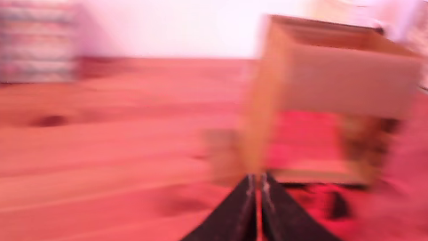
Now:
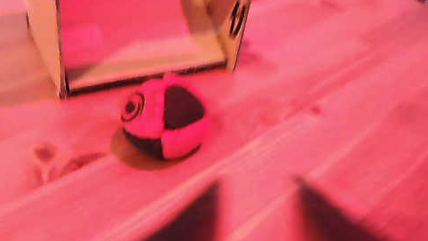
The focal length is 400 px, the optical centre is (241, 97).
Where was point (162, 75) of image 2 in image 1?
[323, 184]
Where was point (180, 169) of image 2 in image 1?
out of view
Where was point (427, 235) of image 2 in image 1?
out of view
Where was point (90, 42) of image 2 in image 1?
[277, 154]
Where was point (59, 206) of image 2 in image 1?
out of view
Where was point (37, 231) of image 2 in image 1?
out of view
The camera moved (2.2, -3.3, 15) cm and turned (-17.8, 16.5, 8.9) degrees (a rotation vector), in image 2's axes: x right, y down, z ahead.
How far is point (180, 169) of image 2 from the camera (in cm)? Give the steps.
Same point in image 1: out of view, so can't triangulate
Depth ≈ 26.5 cm
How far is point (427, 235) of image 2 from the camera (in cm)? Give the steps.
Same point in image 1: out of view, so can't triangulate
Depth ≈ 26.5 cm
